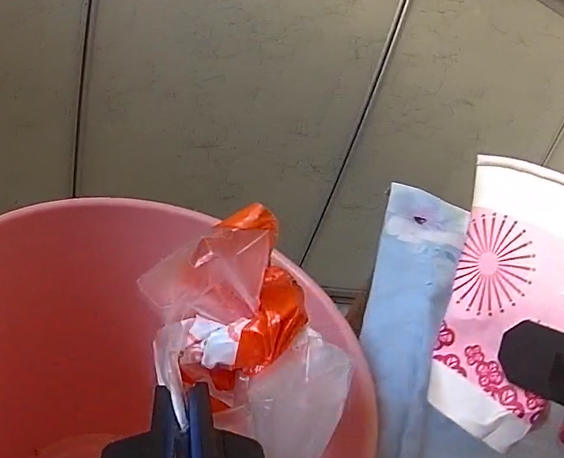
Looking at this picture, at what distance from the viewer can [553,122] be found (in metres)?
0.77

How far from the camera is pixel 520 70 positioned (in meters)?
0.70

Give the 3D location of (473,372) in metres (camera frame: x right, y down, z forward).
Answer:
(0.061, 0.042, 0.139)

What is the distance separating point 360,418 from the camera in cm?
20.3

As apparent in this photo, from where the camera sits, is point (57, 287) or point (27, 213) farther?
point (57, 287)

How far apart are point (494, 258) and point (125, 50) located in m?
0.56

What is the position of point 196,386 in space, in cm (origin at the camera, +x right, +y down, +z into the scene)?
(-2.0, 3.8, 11.2)

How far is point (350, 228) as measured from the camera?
843mm

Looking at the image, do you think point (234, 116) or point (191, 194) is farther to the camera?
point (191, 194)

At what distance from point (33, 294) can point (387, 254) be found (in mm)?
232

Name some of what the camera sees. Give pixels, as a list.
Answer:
- crumpled clear-and-orange plastic bag [240,331]

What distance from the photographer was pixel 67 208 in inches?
9.76

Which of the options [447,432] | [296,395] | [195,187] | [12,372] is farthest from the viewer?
[195,187]

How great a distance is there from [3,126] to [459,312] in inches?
25.58

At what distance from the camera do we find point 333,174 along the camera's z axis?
76.2 centimetres

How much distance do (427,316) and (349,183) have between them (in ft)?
1.71

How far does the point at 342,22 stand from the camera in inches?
23.94

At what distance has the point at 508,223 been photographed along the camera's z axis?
0.14m
